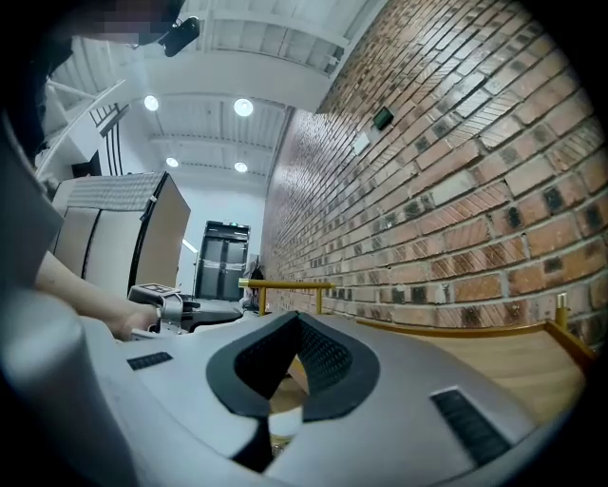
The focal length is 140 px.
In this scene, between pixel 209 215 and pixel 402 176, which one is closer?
pixel 402 176

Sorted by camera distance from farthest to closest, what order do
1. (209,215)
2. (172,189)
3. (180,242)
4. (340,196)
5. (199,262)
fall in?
(209,215)
(199,262)
(180,242)
(172,189)
(340,196)

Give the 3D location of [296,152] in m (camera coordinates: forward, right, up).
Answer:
(1.862, -0.032, 1.253)

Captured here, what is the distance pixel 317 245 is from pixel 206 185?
7033 millimetres

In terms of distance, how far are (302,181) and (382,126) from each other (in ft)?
3.368

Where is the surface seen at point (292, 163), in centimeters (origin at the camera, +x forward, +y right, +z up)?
(205.5, -10.8, 119.3)

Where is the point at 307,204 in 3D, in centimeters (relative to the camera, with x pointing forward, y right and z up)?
(120.3, 7.0, 30.4)

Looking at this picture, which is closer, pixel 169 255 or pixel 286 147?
pixel 169 255

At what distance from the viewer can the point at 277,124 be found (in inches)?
165.94

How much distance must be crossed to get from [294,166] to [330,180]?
1181 millimetres

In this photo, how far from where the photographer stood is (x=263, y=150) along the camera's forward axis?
521.5 centimetres

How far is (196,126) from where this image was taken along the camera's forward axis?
3788mm

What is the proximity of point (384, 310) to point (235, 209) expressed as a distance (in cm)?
659.0

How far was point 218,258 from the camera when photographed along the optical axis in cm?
531.7

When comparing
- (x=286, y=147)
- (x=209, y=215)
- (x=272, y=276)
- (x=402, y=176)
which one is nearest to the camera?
(x=402, y=176)

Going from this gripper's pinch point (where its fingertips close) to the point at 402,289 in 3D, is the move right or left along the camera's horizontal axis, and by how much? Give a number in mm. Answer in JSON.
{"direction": "right", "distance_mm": 310}

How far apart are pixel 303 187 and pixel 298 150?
798mm

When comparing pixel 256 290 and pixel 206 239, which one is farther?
pixel 206 239

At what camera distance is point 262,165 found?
6131mm

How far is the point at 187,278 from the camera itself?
4.492 metres

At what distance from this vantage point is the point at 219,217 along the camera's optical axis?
223.25 inches

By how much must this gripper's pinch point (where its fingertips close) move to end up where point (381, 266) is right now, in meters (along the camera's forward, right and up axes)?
(0.339, 0.287, -0.036)

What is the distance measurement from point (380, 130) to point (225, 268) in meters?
6.082

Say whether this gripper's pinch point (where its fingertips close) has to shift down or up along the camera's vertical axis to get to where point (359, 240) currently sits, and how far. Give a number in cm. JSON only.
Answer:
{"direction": "up", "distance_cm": 5.5}

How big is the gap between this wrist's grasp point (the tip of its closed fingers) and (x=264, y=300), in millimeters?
388

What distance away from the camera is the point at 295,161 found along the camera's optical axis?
181.9cm

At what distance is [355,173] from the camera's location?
62.5cm
